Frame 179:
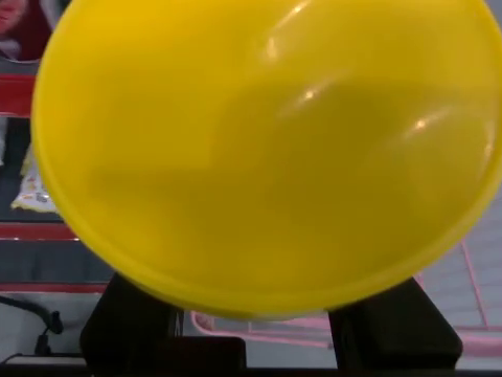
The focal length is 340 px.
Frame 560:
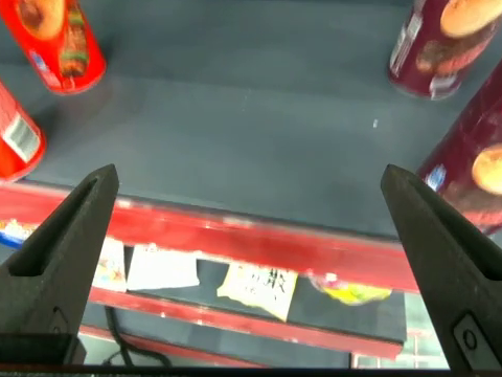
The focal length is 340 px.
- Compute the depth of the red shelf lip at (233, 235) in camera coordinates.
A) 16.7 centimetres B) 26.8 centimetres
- B
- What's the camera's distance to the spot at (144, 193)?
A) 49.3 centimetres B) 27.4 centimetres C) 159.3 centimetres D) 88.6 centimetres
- B
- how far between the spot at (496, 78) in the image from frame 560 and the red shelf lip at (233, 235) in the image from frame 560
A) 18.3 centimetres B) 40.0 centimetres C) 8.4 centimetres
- A
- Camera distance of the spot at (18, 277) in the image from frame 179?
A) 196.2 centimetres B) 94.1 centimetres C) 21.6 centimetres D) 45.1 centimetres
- B
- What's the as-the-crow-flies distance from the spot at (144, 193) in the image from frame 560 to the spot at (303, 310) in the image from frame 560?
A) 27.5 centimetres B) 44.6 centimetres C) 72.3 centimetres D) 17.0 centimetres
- B
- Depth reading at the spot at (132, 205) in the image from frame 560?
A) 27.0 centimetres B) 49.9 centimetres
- A
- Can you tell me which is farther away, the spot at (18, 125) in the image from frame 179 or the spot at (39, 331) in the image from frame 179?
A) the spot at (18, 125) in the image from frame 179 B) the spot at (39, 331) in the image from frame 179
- B
